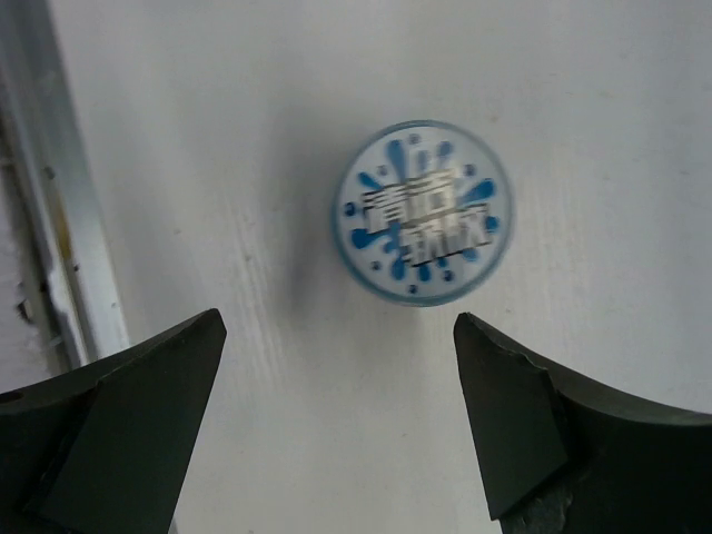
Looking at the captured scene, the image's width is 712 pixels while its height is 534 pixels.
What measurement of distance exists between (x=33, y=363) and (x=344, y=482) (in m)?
0.175

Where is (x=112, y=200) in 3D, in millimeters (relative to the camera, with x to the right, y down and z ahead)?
(-121, -36, 215)

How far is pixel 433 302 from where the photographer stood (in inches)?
6.02

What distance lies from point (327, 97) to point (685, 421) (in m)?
0.191

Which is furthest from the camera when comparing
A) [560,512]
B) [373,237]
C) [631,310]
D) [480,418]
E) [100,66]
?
[631,310]

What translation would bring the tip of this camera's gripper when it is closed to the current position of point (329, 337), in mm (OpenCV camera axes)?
(-7, 17, 77)

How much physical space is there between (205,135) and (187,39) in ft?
0.146

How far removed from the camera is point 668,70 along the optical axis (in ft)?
0.680

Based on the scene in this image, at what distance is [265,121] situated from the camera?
210 mm

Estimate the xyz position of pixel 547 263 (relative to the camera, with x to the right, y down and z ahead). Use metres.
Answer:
(0.098, -0.005, 0.221)

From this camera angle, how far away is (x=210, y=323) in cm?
13.8

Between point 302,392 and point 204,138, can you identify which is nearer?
point 204,138

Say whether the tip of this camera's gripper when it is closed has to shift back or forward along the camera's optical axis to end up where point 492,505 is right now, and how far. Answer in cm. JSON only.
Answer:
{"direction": "back", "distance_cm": 3.8}

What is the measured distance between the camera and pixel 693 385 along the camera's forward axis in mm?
232

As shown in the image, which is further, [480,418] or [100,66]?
[100,66]

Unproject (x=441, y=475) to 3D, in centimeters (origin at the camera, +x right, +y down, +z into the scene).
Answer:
(4.7, 11.1, 23.9)

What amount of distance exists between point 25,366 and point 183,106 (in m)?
0.157

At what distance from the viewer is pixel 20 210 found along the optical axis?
0.218 metres

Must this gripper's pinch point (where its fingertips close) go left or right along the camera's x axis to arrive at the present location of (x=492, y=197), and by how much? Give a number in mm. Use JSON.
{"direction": "right", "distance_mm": 52}

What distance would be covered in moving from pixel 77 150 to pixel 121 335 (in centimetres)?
9.5

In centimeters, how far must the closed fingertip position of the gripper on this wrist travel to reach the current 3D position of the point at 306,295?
7.6

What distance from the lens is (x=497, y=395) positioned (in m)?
0.106

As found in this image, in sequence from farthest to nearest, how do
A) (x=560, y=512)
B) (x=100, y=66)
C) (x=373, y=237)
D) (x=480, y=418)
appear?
(x=100, y=66) → (x=373, y=237) → (x=480, y=418) → (x=560, y=512)

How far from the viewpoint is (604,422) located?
2.42 inches

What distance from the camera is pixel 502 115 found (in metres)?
0.210

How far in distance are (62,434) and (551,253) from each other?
21.3cm

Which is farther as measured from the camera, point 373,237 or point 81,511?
point 373,237
